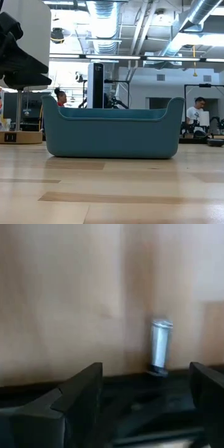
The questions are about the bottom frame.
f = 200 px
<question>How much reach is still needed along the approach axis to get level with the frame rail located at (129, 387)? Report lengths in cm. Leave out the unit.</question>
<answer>3.1</answer>
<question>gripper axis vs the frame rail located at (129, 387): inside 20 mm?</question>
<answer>No</answer>
